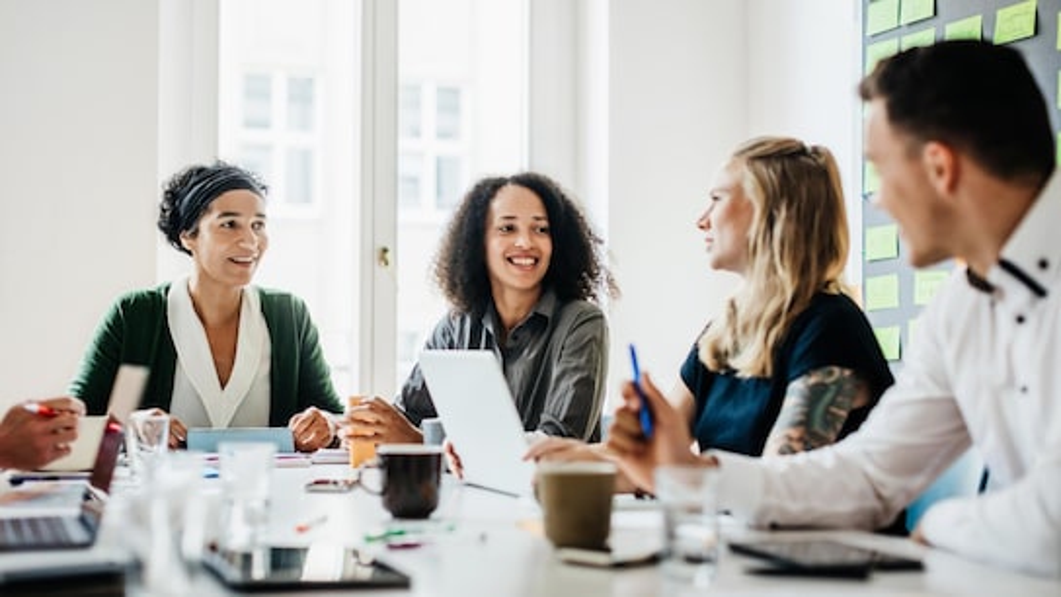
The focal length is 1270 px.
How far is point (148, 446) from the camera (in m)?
2.102
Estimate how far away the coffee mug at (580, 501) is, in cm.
141.5
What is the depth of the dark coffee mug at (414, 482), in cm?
169.6
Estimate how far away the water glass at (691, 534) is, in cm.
124.0
